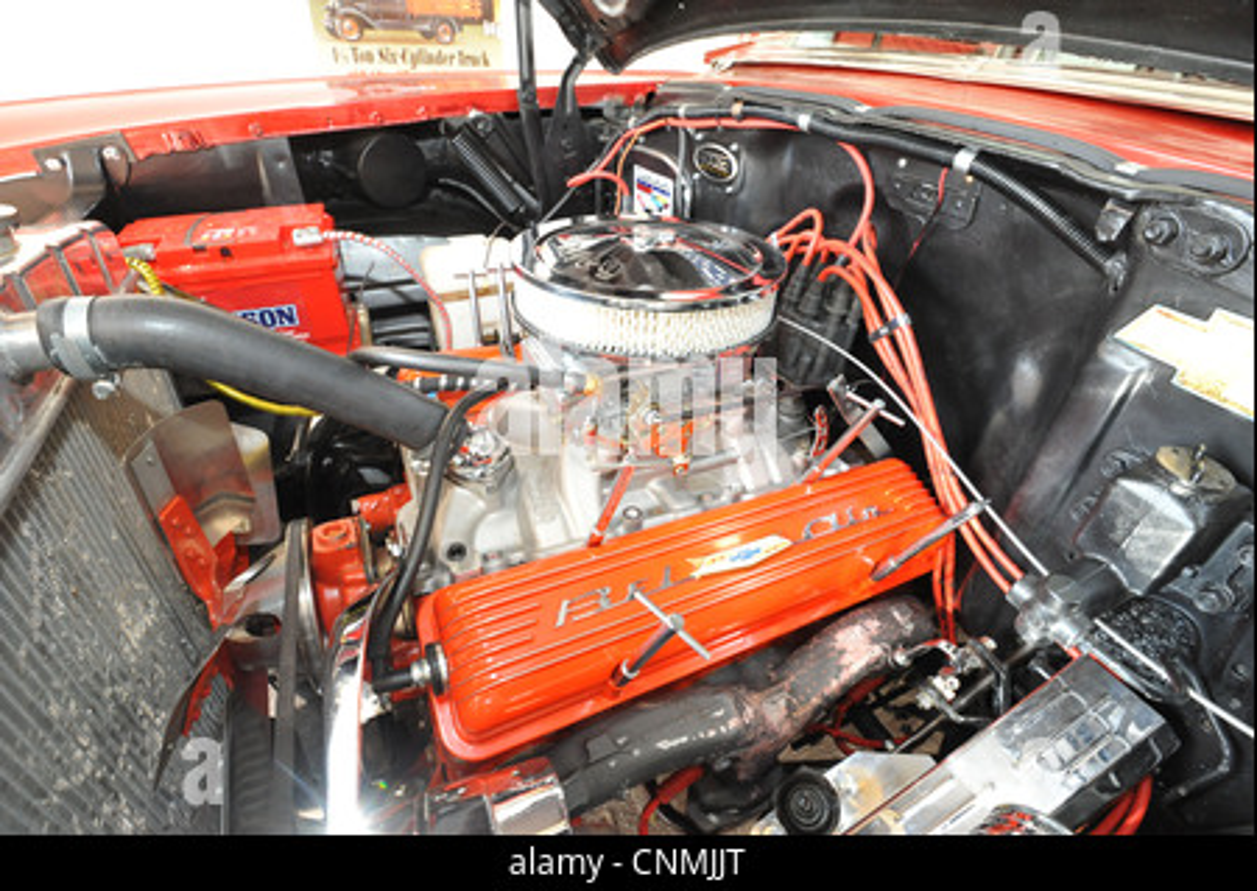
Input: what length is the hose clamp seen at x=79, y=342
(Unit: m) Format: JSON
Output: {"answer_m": 0.054}
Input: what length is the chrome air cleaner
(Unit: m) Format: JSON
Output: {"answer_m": 0.226}
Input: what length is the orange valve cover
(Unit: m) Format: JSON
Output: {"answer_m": 0.473}
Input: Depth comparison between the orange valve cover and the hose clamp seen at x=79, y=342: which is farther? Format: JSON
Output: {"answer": "orange valve cover"}
